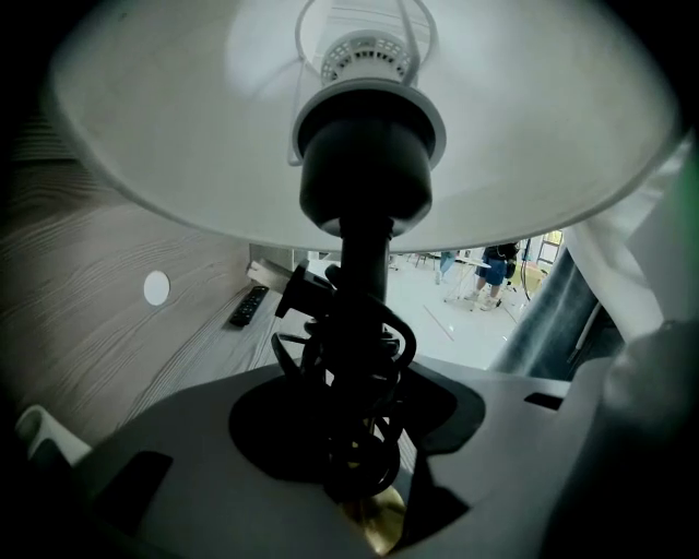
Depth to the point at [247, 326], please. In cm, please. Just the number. 28.2
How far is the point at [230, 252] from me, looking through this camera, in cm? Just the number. 34.5
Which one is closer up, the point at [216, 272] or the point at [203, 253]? point at [203, 253]
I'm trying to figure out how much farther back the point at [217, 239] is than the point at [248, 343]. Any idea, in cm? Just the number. 4.3
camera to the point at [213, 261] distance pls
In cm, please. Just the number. 28.4
